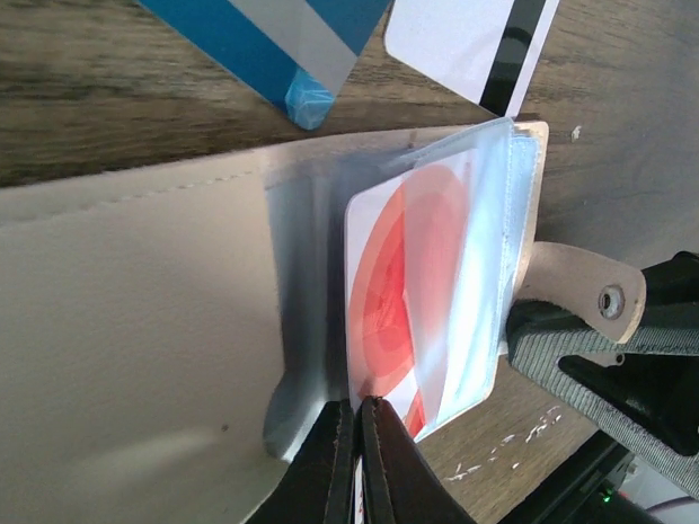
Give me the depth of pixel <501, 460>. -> about 22.1 centimetres
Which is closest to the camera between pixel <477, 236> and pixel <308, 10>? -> pixel <308, 10>
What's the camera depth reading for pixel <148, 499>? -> about 7.9 centimetres
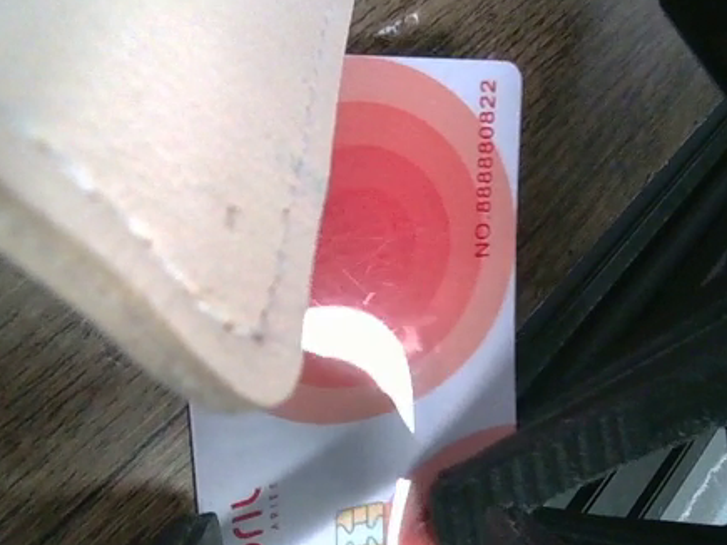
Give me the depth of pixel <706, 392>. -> about 9.2 centimetres
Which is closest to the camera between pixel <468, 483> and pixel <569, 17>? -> pixel <468, 483>
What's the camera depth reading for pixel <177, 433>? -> about 8.9 centimetres
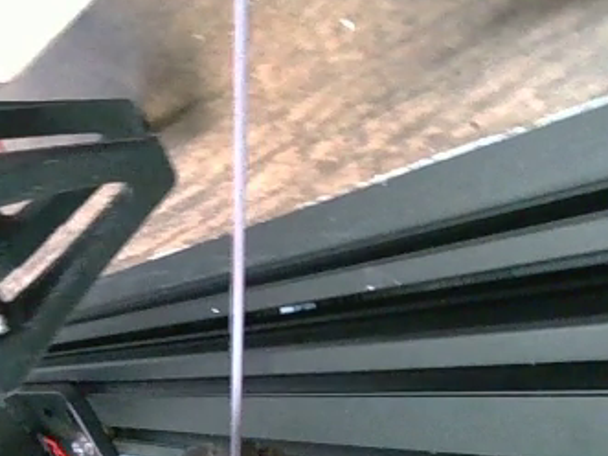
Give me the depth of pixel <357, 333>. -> about 22.0 centimetres
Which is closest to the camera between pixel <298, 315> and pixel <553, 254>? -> pixel <553, 254>
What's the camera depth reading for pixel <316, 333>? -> about 23.5 centimetres
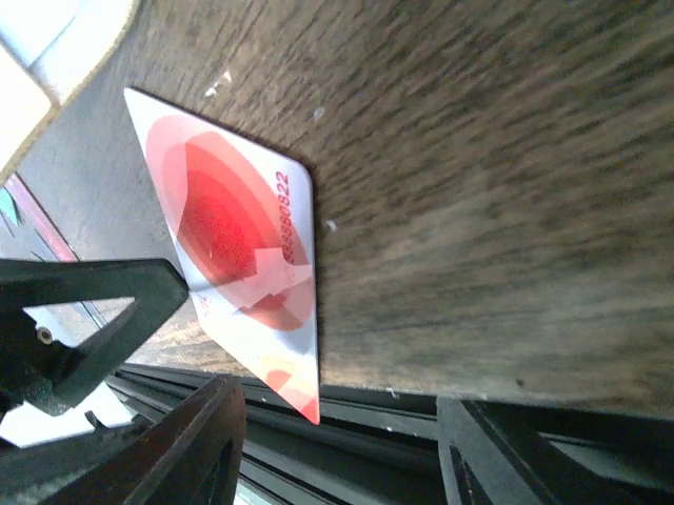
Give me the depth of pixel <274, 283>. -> about 9.1 centimetres
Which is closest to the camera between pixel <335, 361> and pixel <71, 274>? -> pixel <335, 361>
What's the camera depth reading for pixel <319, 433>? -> about 16.2 centimetres
